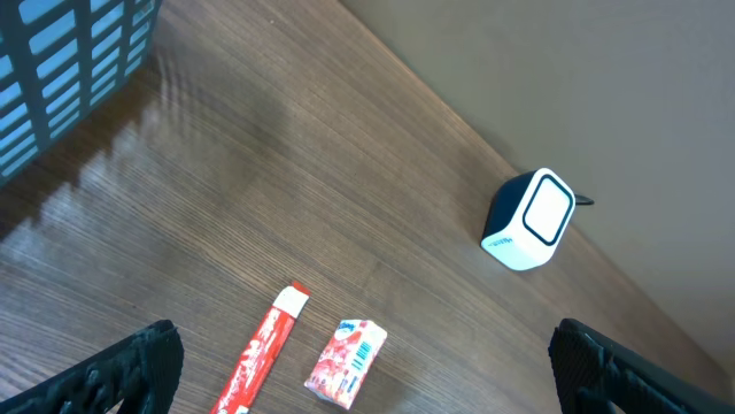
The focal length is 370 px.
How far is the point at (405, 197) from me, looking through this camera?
About 47.7 centimeters
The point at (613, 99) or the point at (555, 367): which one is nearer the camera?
The point at (555, 367)
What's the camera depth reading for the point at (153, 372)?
About 8.3 centimeters
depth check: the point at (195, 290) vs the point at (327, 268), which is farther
The point at (327, 268)
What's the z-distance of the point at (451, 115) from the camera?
About 56.7 centimeters
